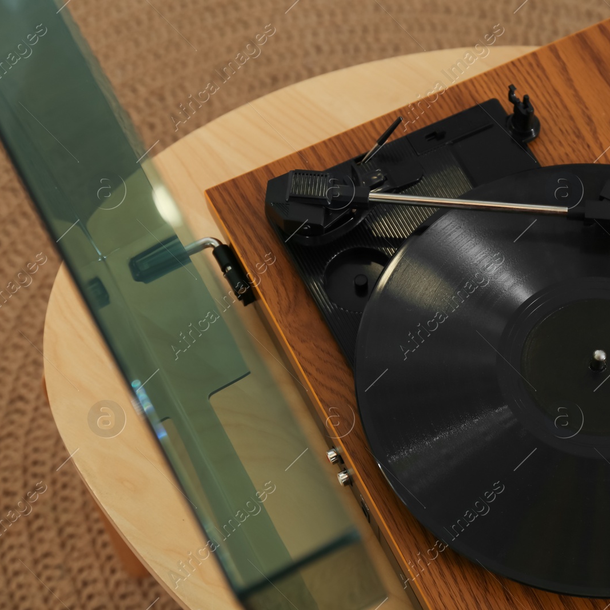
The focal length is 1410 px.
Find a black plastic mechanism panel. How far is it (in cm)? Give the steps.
Location: (389, 224)
Edge pixels: (305, 283), (506, 111)
Size in the image = √((506 - 305)² + (283 - 111)²) = 265 px
Real size ≈ 17.4 cm
Depth = focal length · real size / size in the image = 1410 · 17.4 / 265 = 92.6 cm
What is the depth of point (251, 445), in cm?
95.0
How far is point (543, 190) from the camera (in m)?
0.905
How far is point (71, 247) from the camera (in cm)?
75.6
